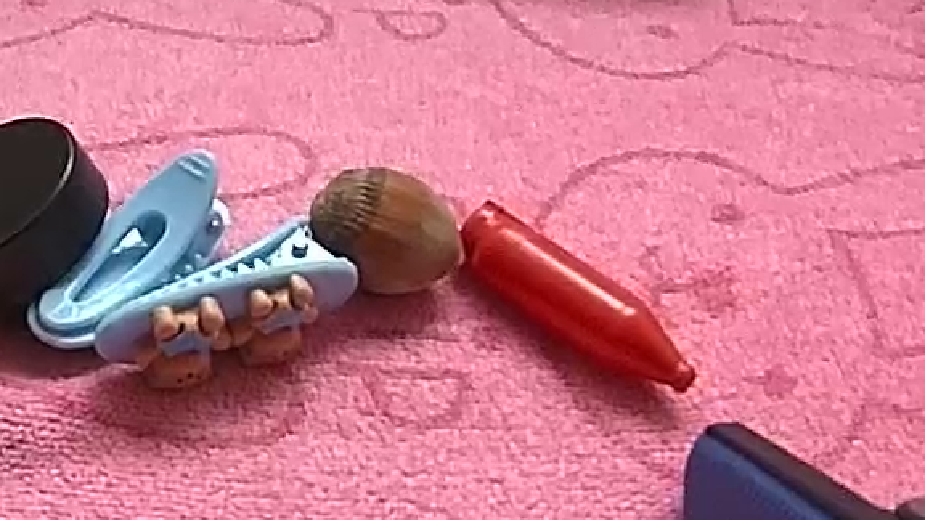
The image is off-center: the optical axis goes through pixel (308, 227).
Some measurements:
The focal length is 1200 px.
(1) in camera coordinates (x right, y down, z forward), what is the position of the acorn? use cm.
Solution: [1.1, 1.1, 18.0]
